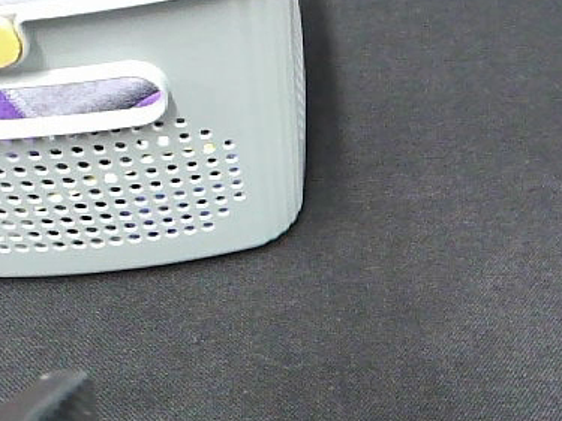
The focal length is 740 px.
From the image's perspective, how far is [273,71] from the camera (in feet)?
1.131

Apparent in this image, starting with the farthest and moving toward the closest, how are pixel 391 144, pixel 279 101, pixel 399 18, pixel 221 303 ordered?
pixel 399 18 > pixel 391 144 > pixel 221 303 > pixel 279 101

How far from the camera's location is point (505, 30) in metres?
0.560

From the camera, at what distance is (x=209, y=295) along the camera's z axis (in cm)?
42.3

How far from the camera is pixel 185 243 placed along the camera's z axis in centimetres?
42.0

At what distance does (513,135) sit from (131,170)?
0.843ft

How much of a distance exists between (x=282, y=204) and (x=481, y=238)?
0.120 metres

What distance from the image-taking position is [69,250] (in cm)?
42.0

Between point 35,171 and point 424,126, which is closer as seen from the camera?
point 35,171

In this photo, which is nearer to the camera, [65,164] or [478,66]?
[65,164]

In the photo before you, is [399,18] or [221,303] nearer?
[221,303]

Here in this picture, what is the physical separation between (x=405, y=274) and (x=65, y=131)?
0.196 m

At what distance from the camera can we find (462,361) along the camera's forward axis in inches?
14.95

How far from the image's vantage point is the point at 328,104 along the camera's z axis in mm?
521

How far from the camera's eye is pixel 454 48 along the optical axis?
1.810 ft

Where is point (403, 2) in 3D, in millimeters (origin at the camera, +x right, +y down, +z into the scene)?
(99, -169, 597)

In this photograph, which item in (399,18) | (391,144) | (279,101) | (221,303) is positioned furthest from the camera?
(399,18)

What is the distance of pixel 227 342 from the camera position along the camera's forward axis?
15.82 inches

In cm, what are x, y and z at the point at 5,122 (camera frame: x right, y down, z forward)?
(-12.2, -3.9, 34.8)

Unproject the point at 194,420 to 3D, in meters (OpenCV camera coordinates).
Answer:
(-0.043, 0.105, 0.376)

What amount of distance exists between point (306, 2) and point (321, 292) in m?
0.284

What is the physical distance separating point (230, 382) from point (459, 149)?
21.6cm

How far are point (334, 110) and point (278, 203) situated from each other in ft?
0.419
